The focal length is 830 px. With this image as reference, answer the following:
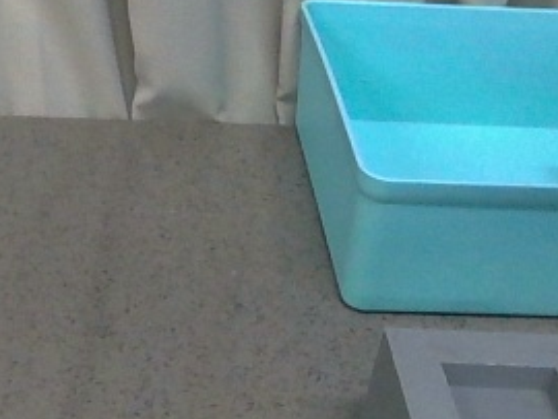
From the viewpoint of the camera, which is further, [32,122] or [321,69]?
[32,122]

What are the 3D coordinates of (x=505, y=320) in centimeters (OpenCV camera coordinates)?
(13.1, 6.6, 51.8)

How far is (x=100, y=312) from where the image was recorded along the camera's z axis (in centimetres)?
47.6

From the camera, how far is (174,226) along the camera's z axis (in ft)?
1.817

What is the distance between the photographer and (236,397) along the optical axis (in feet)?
1.439

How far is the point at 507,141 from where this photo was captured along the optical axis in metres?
0.697

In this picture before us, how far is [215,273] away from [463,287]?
0.146 m

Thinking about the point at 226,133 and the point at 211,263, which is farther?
the point at 226,133

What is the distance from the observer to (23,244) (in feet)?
1.695

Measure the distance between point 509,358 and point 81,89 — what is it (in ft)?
1.311

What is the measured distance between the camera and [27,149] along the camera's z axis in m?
0.609

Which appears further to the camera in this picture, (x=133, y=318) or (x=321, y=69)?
(x=321, y=69)

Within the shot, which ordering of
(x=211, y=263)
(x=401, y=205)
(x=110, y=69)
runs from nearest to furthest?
(x=401, y=205) < (x=211, y=263) < (x=110, y=69)

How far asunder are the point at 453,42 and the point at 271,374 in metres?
0.332

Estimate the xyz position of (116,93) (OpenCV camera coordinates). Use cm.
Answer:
(-12.9, -9.2, 64.2)

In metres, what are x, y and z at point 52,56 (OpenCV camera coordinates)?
(-0.177, -0.120, 0.625)

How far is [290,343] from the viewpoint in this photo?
0.478 meters

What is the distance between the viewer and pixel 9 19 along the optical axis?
0.607 metres

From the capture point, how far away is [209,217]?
568mm

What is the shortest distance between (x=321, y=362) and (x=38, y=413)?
0.516 feet

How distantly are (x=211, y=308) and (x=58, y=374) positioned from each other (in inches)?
4.03

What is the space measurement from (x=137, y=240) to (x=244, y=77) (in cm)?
19.3

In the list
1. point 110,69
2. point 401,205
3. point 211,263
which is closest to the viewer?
point 401,205
